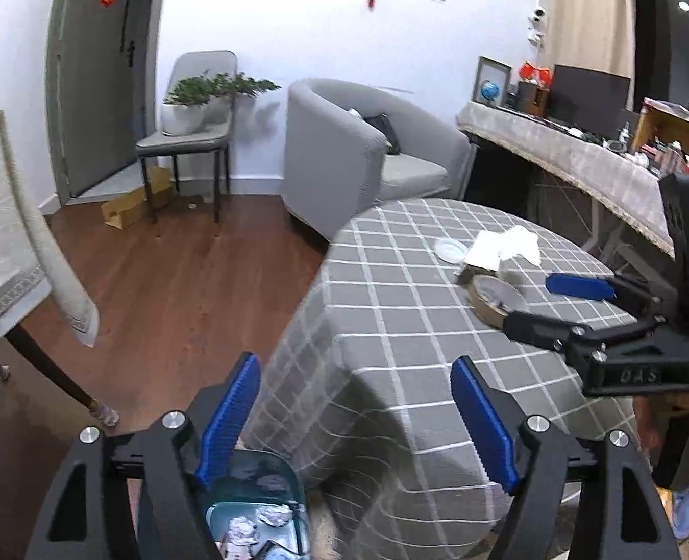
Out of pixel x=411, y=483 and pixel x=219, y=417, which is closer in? pixel x=219, y=417
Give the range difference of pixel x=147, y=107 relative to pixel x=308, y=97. 27.8 centimetres
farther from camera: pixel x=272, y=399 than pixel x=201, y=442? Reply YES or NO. YES
